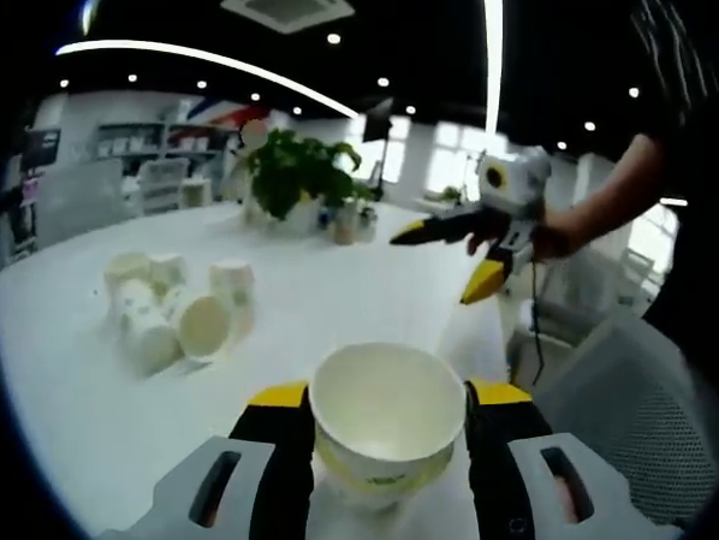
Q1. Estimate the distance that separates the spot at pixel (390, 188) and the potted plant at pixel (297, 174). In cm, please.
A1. 496.2

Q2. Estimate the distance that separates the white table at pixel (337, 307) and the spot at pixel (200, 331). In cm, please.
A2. 20.7

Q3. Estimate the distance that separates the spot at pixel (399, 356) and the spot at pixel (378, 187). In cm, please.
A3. 225.0

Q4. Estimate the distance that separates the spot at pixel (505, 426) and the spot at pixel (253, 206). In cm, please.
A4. 81.1

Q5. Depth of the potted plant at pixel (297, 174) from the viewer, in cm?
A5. 59.3

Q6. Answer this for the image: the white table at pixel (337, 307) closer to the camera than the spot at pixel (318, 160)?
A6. yes

